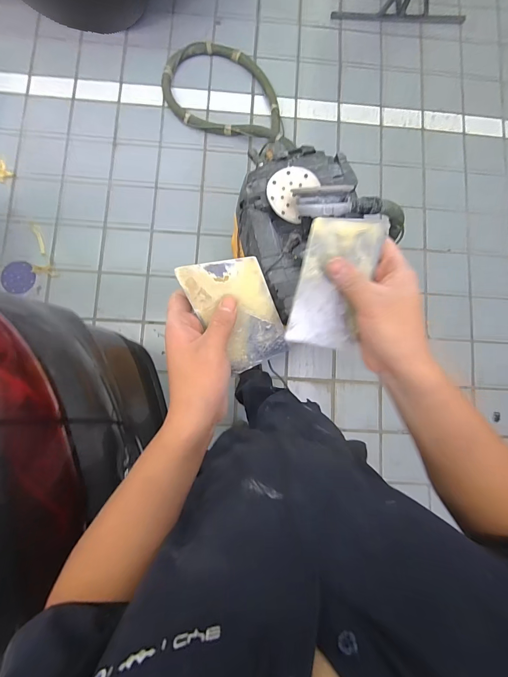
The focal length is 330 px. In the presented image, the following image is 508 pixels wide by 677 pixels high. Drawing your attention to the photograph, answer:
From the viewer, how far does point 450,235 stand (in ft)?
5.06

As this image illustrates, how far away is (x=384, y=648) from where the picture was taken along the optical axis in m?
0.16

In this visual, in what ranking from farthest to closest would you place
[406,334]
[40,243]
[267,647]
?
[40,243]
[406,334]
[267,647]

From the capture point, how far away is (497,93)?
1.66 metres

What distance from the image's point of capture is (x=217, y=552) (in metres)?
0.26

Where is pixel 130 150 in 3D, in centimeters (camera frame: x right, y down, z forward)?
(-58.6, -89.5, 155.0)

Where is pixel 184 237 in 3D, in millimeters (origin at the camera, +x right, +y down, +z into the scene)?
(-324, -468, 1510)

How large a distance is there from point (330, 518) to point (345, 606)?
0.246ft

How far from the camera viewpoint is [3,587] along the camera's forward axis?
13.71 inches

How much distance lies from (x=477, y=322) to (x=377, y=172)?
0.87m

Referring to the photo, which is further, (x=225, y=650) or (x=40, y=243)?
(x=40, y=243)

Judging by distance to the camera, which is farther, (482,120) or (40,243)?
(482,120)

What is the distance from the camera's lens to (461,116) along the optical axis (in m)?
1.62

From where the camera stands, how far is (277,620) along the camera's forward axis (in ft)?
0.60

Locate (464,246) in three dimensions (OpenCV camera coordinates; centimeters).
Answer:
(99.8, -43.6, 154.5)

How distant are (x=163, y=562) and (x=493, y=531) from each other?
1.005 ft

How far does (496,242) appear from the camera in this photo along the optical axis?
1572 millimetres

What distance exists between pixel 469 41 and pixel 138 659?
2541mm

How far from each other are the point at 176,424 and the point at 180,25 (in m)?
2.12

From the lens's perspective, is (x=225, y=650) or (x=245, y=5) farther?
(x=245, y=5)

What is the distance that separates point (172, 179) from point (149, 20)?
859 mm

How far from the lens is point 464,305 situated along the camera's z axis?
5.081ft

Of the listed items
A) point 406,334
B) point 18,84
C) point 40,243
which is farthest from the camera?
point 18,84
